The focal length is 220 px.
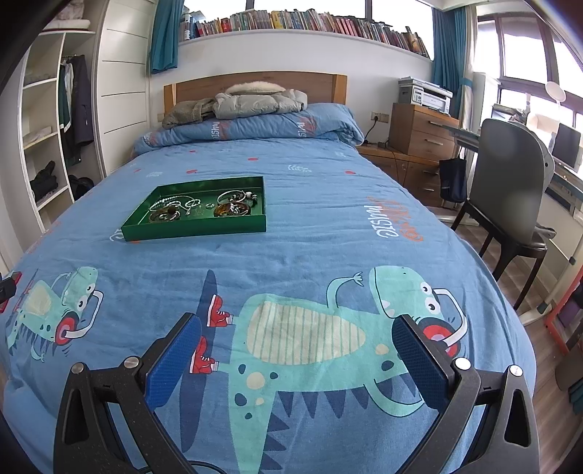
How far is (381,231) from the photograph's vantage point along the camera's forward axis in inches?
16.62

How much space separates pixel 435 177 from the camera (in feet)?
5.22

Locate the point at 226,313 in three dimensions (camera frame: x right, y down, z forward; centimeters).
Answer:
(-8.7, 8.0, 26.1)

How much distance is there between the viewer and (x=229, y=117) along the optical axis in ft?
3.93

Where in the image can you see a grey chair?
(510, 182)

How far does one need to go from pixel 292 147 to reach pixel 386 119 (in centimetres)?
123.6

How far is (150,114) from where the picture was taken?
150.4 cm

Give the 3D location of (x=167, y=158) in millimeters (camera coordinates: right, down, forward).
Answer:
(-663, -465, 945)

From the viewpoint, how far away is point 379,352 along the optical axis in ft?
0.73

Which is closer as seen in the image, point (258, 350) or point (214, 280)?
point (258, 350)

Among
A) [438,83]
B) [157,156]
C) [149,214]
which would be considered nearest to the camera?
[149,214]

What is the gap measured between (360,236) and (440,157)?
172.0 centimetres

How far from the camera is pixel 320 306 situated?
0.28 m

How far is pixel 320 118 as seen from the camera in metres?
1.26

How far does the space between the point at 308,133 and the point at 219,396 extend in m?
1.42

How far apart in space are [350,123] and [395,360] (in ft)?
4.75

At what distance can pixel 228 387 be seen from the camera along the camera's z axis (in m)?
0.19

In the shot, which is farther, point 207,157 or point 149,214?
point 207,157
